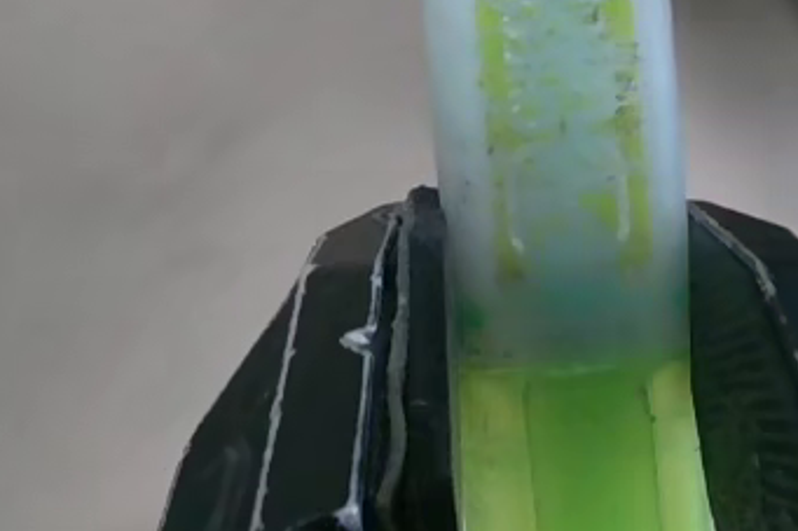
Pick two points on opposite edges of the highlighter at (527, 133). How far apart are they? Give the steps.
True span ≈ 2.2 cm
Edge pixels: (436, 141), (678, 121)
Span in pixels = √((678 - 436)² + (141 - 121)²) = 243 px
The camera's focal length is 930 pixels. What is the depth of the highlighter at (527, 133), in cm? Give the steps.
Distance = focal length · true span / span in pixels = 930 · 2.2 / 243 = 8.4 cm
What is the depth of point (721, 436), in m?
0.080
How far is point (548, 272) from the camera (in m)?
0.083
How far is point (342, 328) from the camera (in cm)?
6.8
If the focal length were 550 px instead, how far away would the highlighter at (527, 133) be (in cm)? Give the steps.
Distance = focal length · true span / span in pixels = 550 · 2.2 / 243 = 5.0 cm
